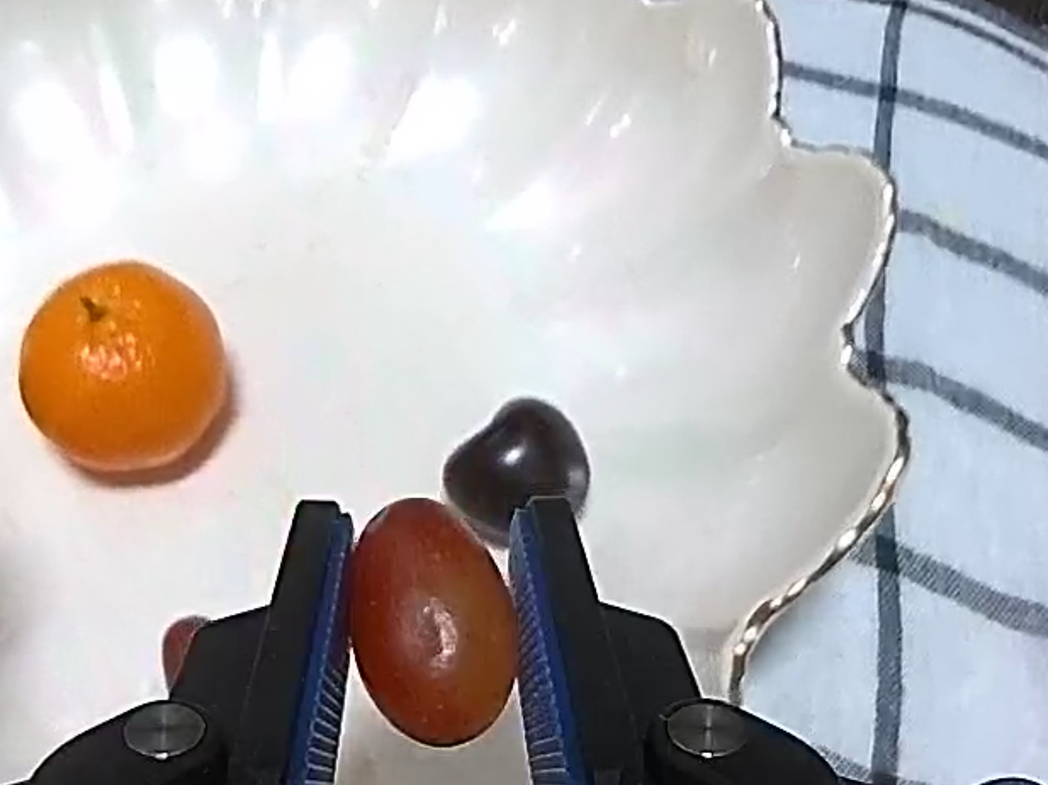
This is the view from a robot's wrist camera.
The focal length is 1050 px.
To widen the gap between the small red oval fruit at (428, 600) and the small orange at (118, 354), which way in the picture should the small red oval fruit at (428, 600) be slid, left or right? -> Right
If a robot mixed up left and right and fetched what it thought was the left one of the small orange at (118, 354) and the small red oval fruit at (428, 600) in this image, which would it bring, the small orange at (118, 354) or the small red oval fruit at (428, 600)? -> The small red oval fruit
